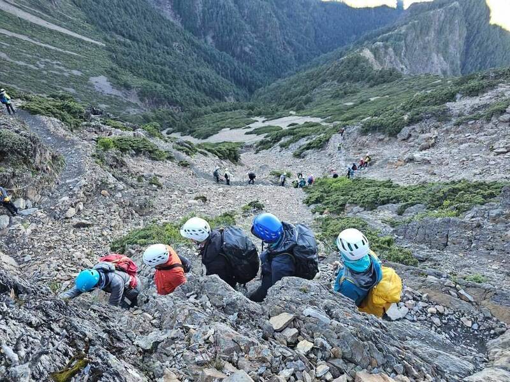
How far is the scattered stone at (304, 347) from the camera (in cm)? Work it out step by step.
Endpoints: (308, 341), (299, 353)
Physical span ≈ 19.5 cm
Span in pixels = √((308 − 299)² + (353 − 341)²) = 15 px
Focal length ≈ 290 px
Distance from the camera = focal length × physical span ÷ span in pixels = 290 × 19.5 ÷ 15 = 377.0 cm
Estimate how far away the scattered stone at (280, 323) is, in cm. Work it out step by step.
Endpoints: (273, 329), (294, 315)
Physical span ≈ 35.6 cm
Span in pixels = √((294 − 273)² + (329 − 315)²) = 25 px
Distance from the camera = focal length × physical span ÷ span in pixels = 290 × 35.6 ÷ 25 = 413.0 cm
